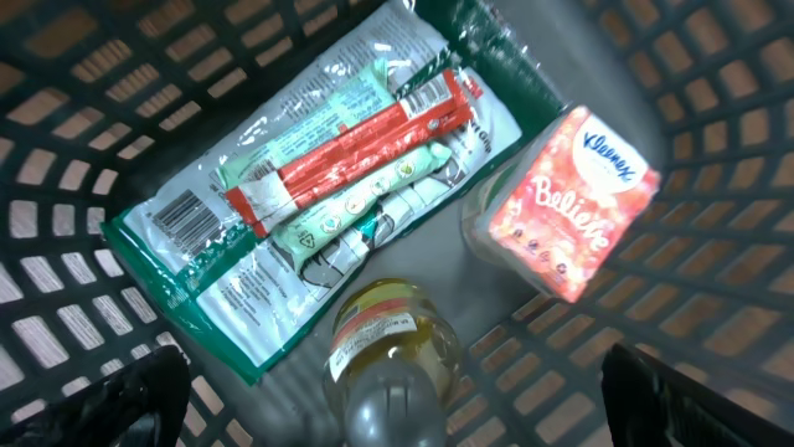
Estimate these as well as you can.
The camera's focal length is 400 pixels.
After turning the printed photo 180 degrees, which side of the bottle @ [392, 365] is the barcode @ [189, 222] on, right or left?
Right.

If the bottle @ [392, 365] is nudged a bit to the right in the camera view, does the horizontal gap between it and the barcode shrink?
No.

